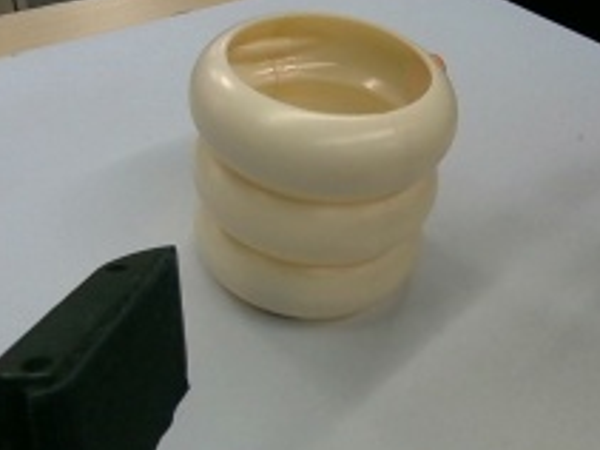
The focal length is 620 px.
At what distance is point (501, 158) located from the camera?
374 millimetres

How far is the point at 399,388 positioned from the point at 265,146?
112 millimetres

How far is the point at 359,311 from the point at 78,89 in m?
0.232

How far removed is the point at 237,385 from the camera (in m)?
0.245

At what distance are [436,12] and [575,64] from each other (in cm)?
12.6

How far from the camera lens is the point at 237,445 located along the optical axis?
22.6cm

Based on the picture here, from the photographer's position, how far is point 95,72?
0.408m

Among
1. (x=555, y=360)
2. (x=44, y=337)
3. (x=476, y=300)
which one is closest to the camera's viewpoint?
(x=44, y=337)

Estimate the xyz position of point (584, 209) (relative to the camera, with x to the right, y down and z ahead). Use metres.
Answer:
(0.164, -0.009, 0.341)

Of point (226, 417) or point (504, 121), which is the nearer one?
point (226, 417)

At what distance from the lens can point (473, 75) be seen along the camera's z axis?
1.471 ft

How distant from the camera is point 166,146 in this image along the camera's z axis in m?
0.355

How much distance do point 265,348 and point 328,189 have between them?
0.082 metres

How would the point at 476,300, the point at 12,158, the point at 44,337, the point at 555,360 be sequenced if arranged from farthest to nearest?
the point at 12,158, the point at 476,300, the point at 555,360, the point at 44,337

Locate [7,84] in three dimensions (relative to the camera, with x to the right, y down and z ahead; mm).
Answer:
(-174, -84, 390)

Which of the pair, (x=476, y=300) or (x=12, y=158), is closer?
(x=476, y=300)

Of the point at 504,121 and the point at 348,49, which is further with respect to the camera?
the point at 504,121

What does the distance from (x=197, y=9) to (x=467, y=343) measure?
388 millimetres

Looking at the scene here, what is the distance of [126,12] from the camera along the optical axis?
516 millimetres

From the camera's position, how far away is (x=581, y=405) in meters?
0.245

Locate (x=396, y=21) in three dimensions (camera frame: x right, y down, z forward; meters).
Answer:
(0.080, -0.167, 0.504)

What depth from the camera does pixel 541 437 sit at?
23.4cm

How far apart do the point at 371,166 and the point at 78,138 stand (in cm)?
21.0
